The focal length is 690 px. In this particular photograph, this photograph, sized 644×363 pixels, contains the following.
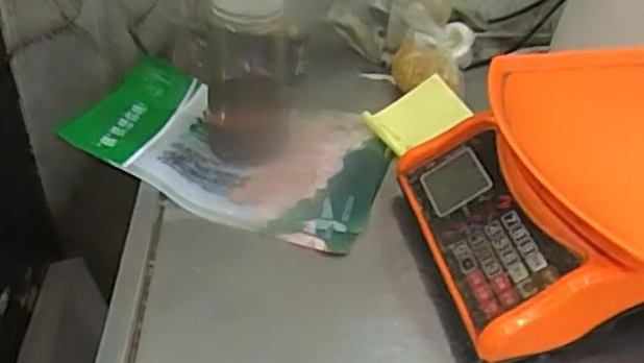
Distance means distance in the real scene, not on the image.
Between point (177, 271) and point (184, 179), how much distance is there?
0.108 metres

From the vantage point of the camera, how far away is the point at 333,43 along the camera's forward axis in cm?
89.1

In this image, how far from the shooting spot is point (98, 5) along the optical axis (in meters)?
0.920

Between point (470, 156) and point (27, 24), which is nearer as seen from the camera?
point (470, 156)

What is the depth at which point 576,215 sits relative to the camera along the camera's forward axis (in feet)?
1.612

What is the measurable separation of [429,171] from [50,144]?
674 mm

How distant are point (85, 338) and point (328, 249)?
0.552 meters

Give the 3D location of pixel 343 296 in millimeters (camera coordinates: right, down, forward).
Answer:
(18, 96, 573)

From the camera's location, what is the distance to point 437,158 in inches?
25.32

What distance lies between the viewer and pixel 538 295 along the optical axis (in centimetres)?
49.6

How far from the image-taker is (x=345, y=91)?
841 mm

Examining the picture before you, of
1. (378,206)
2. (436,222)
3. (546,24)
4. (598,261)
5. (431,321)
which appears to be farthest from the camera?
(546,24)

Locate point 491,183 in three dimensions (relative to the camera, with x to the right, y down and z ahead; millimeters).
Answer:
(147, 1, 599)

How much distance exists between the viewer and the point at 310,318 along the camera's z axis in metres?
0.558

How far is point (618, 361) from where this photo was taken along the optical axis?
537mm

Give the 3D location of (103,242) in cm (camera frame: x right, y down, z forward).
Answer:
(-37.2, 10.4, 117.5)

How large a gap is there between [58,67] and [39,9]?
0.089 metres

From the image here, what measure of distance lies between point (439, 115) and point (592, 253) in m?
0.282

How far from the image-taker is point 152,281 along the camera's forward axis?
597mm

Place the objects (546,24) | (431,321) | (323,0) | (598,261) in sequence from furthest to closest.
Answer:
(323,0) → (546,24) → (431,321) → (598,261)

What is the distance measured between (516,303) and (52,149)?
0.809 meters

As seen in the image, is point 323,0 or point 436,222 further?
point 323,0

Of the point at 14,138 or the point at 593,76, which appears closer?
the point at 593,76
